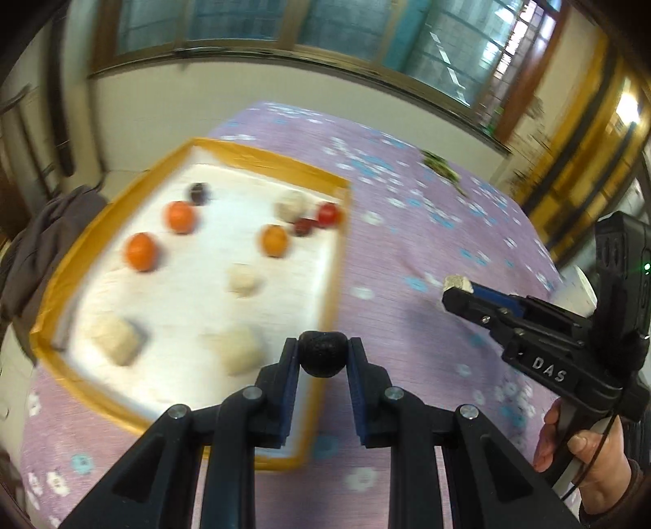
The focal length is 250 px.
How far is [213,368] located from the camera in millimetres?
167

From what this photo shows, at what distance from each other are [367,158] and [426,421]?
487 mm

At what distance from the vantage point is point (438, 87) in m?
0.98

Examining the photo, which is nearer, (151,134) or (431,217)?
(431,217)

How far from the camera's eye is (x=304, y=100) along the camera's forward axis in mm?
1005

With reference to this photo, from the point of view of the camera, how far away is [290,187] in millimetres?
316

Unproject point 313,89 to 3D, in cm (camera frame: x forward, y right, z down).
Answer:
(95.9, -3.8, -92.6)

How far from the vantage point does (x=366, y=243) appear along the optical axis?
0.972 feet

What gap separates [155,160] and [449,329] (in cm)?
182.4

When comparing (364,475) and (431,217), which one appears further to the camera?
(431,217)

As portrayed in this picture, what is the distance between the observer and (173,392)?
0.15m

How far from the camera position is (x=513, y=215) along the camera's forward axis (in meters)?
0.56

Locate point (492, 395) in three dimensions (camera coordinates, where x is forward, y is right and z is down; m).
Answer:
(0.214, 0.196, 0.131)

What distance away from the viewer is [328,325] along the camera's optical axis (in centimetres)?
18.1

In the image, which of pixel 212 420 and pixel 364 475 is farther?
pixel 364 475

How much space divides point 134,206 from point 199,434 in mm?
255

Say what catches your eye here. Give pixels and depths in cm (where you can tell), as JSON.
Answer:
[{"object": "small black fruit", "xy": [322, 353], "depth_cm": 11.3}, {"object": "yellow-rimmed tray", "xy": [261, 160], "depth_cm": 29.2}, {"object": "white speckled cup", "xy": [580, 291]}, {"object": "grey garment", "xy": [33, 244]}]

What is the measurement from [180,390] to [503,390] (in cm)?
33.4
